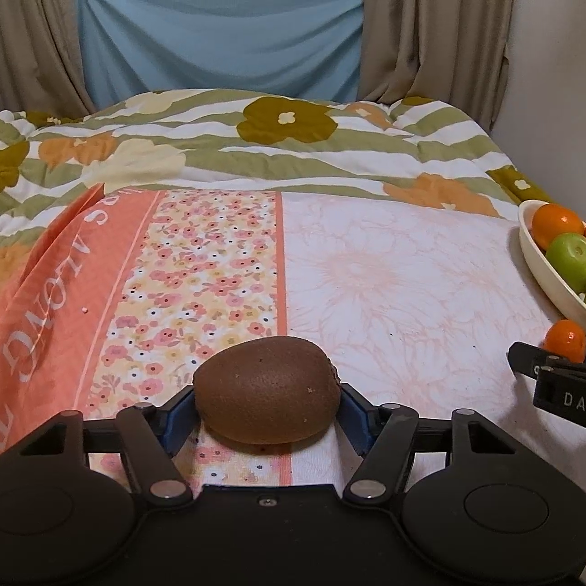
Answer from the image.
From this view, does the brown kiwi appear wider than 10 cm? Nope.
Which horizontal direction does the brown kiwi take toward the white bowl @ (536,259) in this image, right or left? right
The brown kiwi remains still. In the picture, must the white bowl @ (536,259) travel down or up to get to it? down
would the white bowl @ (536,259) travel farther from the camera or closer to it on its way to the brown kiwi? closer
